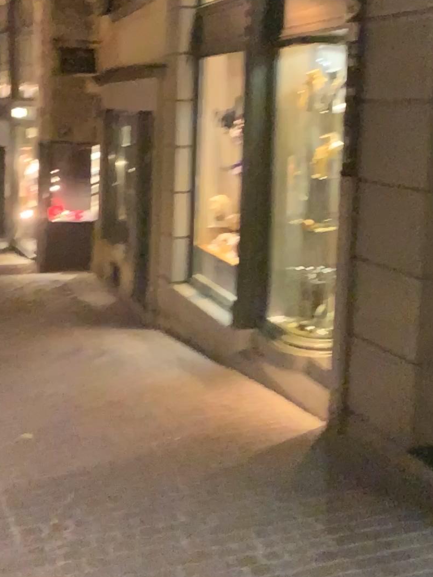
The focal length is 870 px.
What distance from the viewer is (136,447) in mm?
5101

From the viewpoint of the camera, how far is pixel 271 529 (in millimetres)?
3990

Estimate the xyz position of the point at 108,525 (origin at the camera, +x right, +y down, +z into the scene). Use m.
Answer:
(-0.48, 1.06, 4.05)

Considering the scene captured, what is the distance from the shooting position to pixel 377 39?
468 centimetres

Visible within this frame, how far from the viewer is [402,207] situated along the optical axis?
186 inches

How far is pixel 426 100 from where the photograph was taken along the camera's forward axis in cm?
445

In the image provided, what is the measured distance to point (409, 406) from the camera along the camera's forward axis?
4.86 m

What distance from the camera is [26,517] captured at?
4.15 m

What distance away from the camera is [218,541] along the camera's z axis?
3.87 m

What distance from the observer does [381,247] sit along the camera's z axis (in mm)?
4927

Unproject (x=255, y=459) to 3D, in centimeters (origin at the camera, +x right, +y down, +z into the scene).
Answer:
(22, 94, 489)

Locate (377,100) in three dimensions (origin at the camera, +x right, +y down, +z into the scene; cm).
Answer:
(91, -106, 478)
